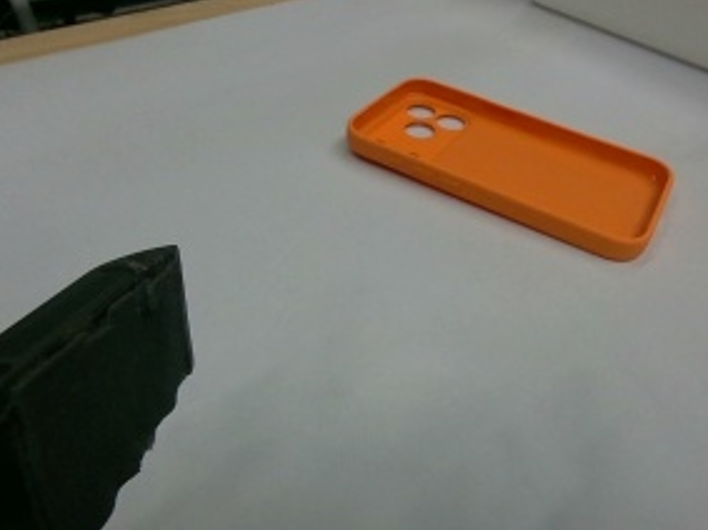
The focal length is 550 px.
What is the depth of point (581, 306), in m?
0.210
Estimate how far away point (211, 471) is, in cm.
15.6
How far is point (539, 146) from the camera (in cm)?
29.1
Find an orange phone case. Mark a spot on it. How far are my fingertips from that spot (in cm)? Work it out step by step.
Where the fingertips would meet: pixel (451, 286), depth: about 11.4 cm
Orange phone case: pixel (559, 181), depth: about 26.8 cm
Ahead = object depth - fingertip depth = 26.8 - 11.4 = 15.4 cm
Right of the fingertips: about 6.6 cm
Down from the fingertips: about -4.2 cm
Straight-line distance = sqrt(ahead^2 + right^2 + down^2) = sqrt(15.4^2 + 6.6^2 + (-4.2)^2) = 17.3 cm
